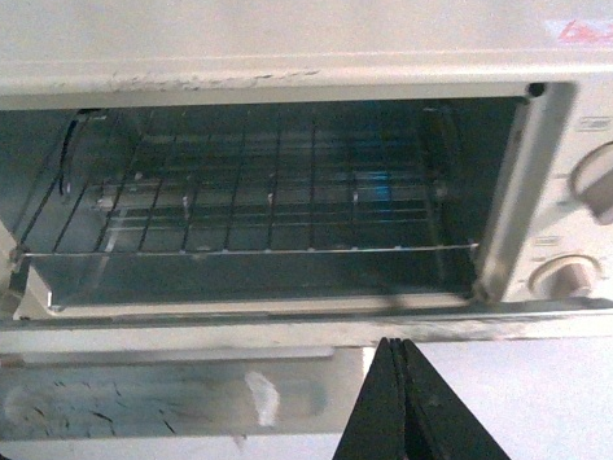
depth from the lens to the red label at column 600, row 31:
204 millimetres
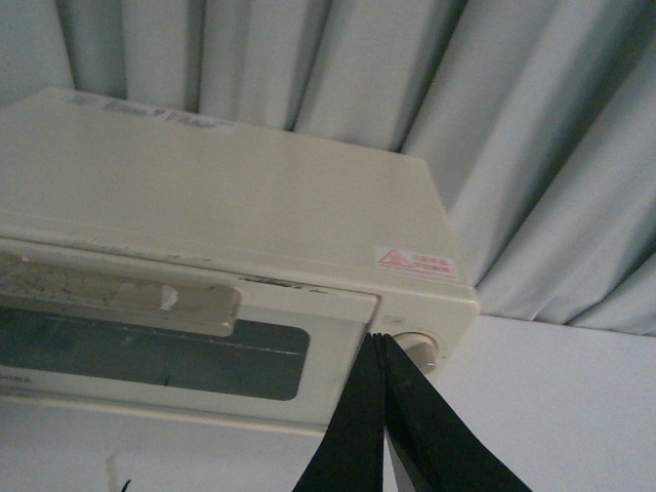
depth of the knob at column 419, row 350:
260 millimetres
